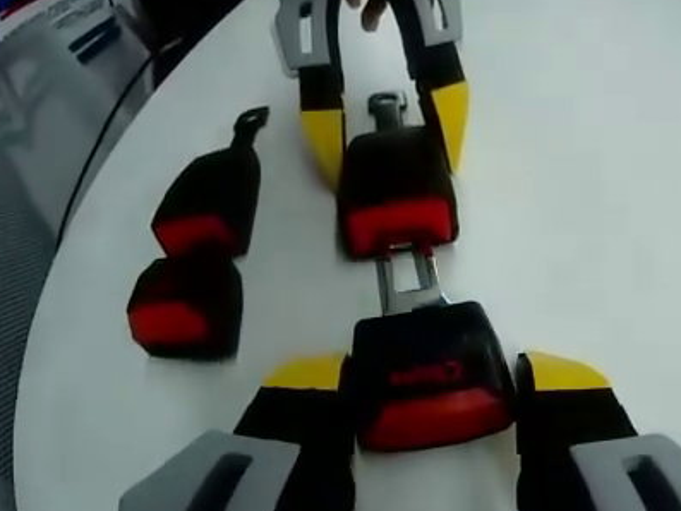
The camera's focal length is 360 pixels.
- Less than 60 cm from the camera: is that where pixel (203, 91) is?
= Yes.
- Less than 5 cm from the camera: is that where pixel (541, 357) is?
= No.
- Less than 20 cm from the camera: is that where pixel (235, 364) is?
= Yes.
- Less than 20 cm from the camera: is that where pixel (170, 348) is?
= Yes.
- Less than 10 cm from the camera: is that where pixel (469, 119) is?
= No.
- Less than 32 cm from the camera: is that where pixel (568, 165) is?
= Yes.
